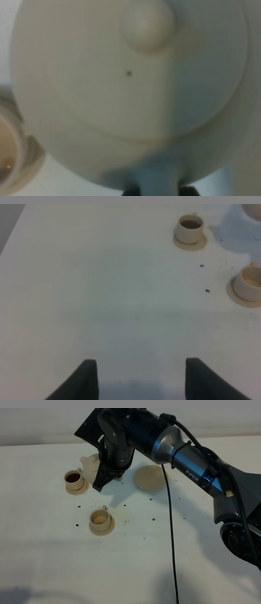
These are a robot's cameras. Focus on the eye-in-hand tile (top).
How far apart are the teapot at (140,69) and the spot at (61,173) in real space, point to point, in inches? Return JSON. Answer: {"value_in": 5.2}
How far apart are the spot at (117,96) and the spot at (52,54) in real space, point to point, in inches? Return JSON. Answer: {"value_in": 1.3}
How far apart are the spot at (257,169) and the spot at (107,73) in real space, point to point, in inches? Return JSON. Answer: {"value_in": 6.9}
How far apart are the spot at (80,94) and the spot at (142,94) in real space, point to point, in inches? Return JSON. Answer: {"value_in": 1.0}
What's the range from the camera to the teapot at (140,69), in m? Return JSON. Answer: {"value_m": 0.163}
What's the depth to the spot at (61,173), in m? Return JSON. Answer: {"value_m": 0.268}
